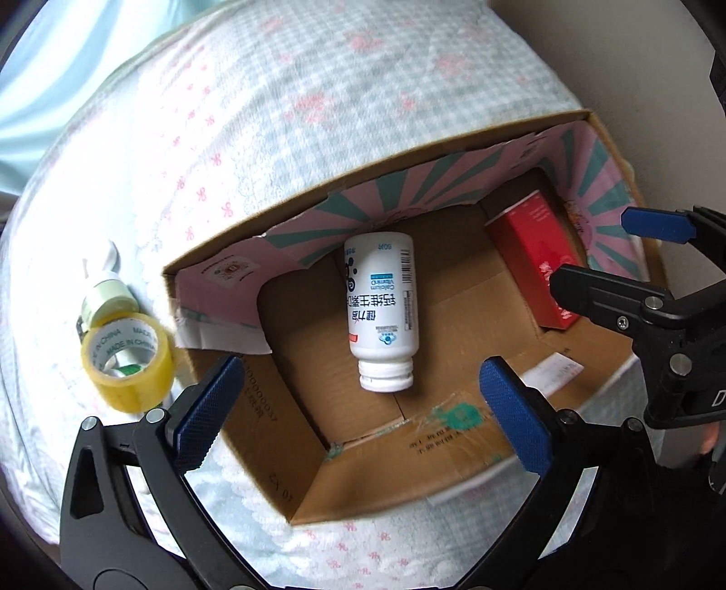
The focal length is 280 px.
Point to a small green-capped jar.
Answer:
(109, 295)

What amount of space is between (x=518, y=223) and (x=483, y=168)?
47 mm

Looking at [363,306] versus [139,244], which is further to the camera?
[139,244]

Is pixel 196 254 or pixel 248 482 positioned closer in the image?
pixel 196 254

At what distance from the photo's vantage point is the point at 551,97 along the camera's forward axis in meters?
0.216

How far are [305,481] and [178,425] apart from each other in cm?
12.8

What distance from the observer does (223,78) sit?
24.5 cm

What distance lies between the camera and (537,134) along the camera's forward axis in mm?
137

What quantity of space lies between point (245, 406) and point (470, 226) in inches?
8.28

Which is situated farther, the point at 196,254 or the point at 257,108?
the point at 257,108

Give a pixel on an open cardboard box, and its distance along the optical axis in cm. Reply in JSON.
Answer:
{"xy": [268, 449], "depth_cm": 14.4}

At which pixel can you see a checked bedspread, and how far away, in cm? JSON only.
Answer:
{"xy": [318, 91], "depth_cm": 23.2}

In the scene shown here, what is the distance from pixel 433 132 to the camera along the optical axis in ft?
0.729

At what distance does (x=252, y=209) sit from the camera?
0.228m

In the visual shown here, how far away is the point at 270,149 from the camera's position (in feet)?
0.757

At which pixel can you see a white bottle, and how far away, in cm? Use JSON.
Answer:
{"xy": [381, 311], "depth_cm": 16.8}

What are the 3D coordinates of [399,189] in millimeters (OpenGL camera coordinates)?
(23, 56, -155)

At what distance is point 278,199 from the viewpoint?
226mm

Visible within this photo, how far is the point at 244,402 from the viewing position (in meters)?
0.148

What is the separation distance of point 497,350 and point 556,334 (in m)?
0.054

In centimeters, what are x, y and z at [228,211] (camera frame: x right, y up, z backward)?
(-12.0, 6.8, -23.0)
